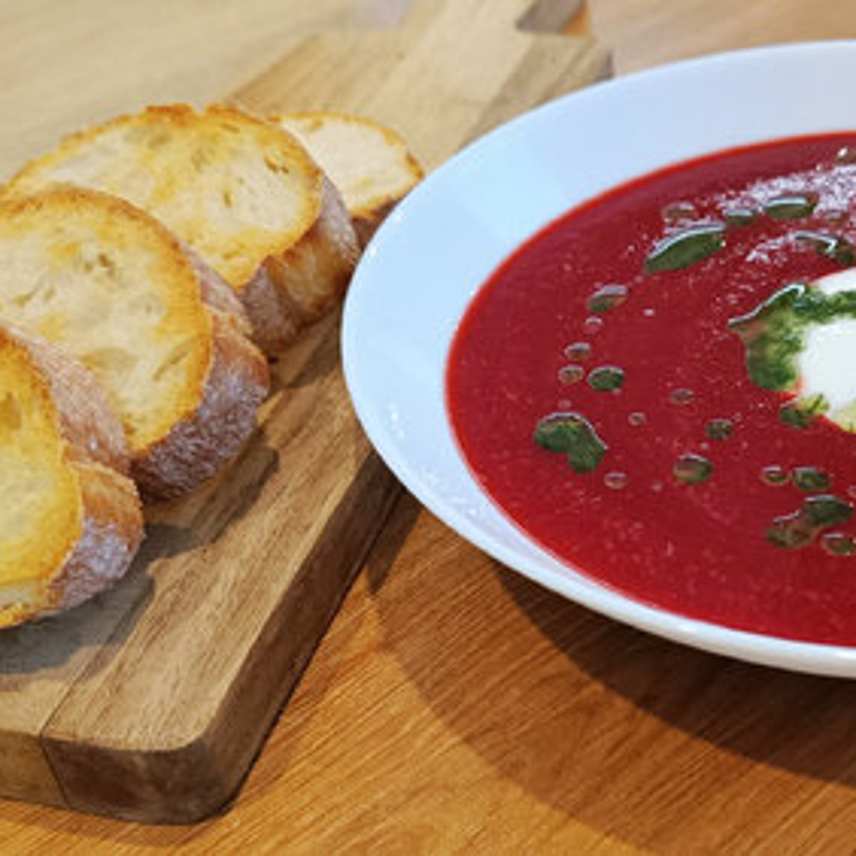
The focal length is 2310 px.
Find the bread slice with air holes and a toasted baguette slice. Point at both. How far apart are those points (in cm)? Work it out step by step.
Bread slice with air holes: pixel (223, 204), depth ≈ 55.2 cm
Toasted baguette slice: pixel (119, 323), depth ≈ 50.5 cm
Gap in the image plane ≈ 3.3 cm
Depth gap = 55.2 − 50.5 = 4.7 cm
Straight-line distance = √(gap in the image plane² + depth gap²) = √(3.3² + 4.7²) = 5.7 cm
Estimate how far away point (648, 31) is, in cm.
71.6
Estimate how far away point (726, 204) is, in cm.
55.1
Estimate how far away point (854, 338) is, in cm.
49.4
